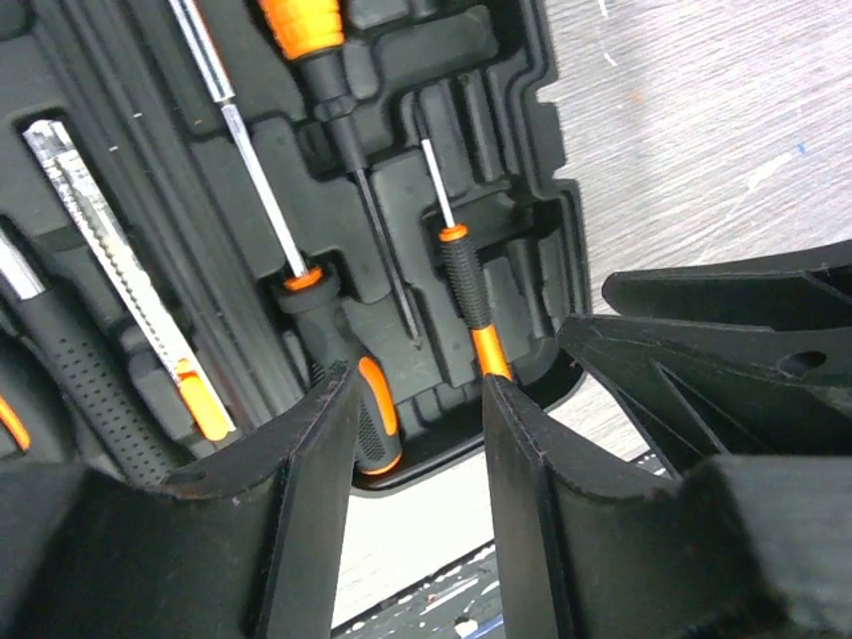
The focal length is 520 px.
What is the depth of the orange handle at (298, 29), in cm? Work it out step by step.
Real size ≈ 2.3 cm
Edge pixels: (272, 29), (342, 29)
Size in pixels = 342 − 272 = 70 px
Depth = focal length × real size ÷ size in pixels = 520 × 2.3 ÷ 70 = 17.1 cm
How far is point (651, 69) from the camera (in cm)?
25.4
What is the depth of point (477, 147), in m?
0.212
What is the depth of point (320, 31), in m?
0.173
